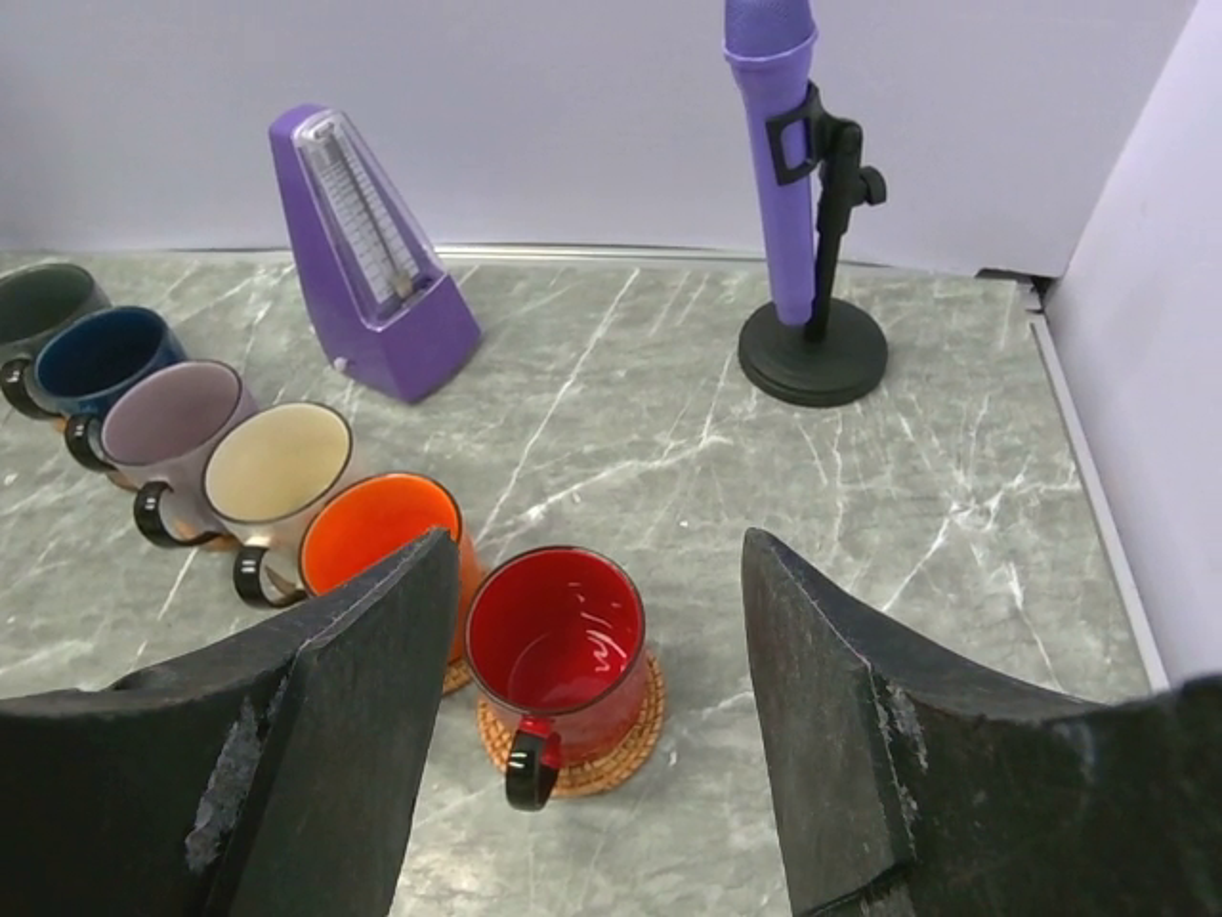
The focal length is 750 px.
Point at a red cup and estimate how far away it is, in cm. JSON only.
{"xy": [558, 612], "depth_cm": 42.2}
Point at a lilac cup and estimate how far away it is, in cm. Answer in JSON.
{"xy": [163, 430], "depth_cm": 50.0}
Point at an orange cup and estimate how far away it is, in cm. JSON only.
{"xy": [384, 511], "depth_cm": 43.2}
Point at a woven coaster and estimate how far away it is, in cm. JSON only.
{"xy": [600, 774], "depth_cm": 39.8}
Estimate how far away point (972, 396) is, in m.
0.558
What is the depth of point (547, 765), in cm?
33.9
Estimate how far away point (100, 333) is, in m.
0.537
